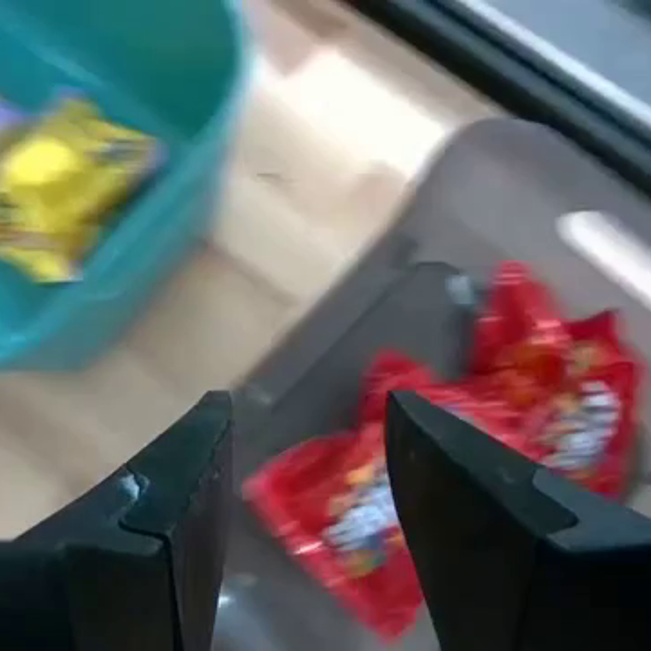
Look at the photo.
Relative to the deeper teal plastic bin near (149, 53), is the gripper on the right or the left in this photo? -> Right
Is a 90 millimetres forward movement of the gripper going to overshoot the deeper teal plastic bin near (149, 53) with the fingertips? True or false? -> False
